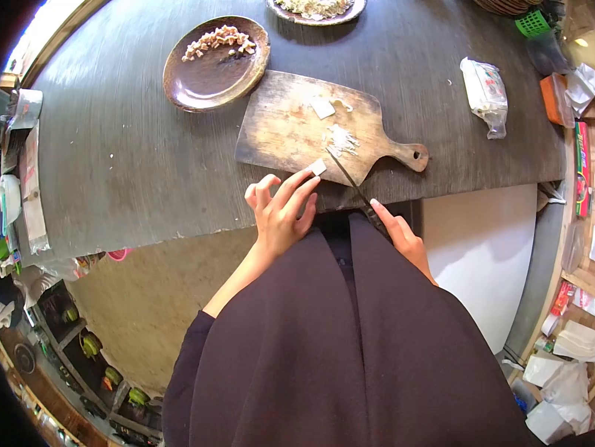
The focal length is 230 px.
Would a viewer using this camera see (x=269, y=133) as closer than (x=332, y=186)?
Yes

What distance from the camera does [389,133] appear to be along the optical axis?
1.163ft

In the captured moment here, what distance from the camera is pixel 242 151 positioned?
0.345m

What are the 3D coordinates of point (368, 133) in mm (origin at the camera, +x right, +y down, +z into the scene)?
(112, -145, 338)

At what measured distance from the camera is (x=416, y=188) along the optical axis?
14.76 inches

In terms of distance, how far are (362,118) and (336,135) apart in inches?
2.05

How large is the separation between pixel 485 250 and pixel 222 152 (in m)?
0.727

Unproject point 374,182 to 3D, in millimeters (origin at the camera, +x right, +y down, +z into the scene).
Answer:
(131, -70, 373)

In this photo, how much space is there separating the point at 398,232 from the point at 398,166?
0.132m

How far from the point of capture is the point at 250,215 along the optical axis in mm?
386

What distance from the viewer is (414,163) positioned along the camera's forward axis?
349 mm

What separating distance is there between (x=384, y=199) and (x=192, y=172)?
341 mm

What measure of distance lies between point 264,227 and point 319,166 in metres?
0.125

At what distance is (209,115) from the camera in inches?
13.58

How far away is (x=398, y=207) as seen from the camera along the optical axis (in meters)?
0.634

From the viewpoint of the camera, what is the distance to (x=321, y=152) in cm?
34.7

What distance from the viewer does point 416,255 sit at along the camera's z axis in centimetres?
29.7

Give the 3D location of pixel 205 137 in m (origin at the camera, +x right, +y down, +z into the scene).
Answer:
(-0.160, -0.144, 0.354)

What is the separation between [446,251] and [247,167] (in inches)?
20.60
